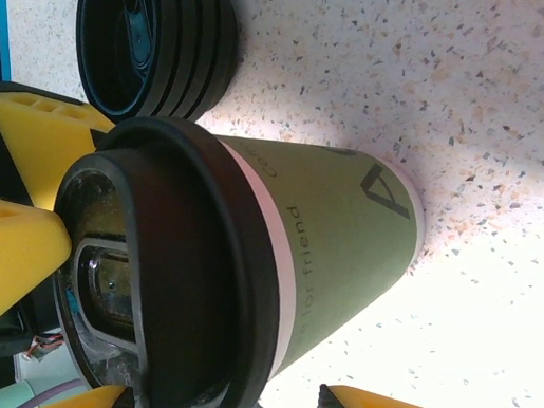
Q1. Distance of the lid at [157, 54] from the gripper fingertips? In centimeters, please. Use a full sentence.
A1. The lid at [157, 54] sits 15.5cm from the gripper's fingertips.

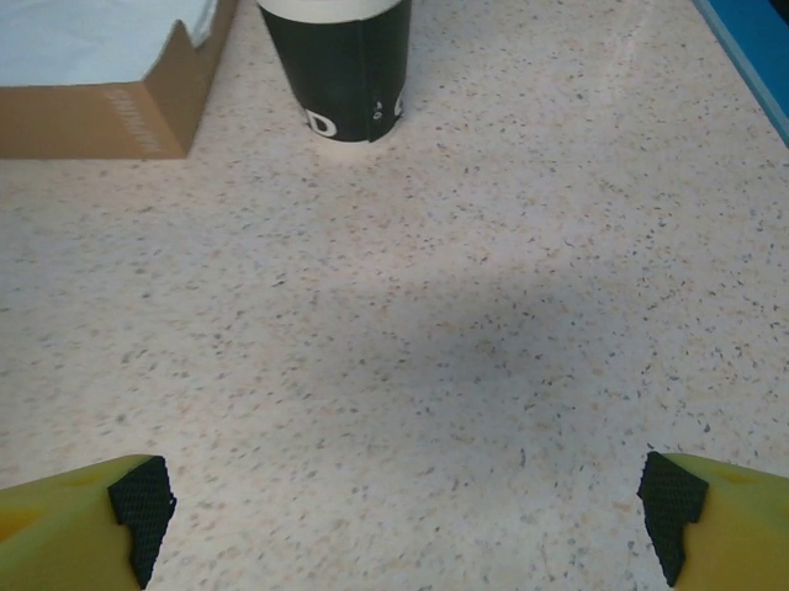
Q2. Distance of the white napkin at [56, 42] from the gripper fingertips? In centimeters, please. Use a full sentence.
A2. The white napkin at [56, 42] sits 34.7cm from the gripper's fingertips.

